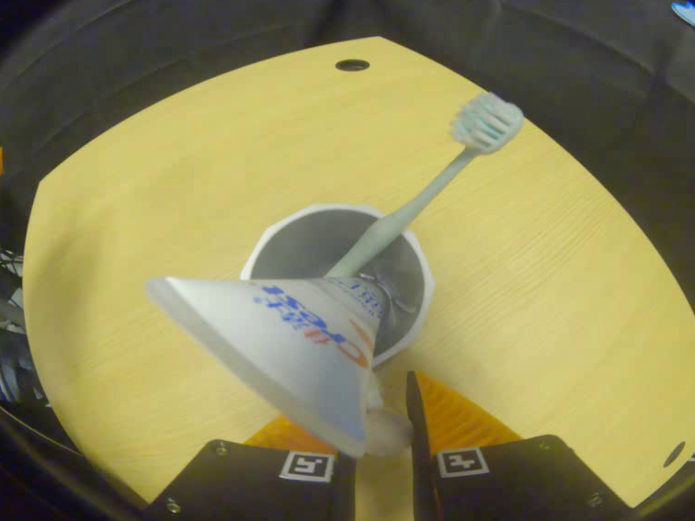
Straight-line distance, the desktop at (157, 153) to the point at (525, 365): 62 cm.
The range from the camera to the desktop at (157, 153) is 40 cm.
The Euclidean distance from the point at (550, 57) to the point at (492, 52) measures 13 cm.
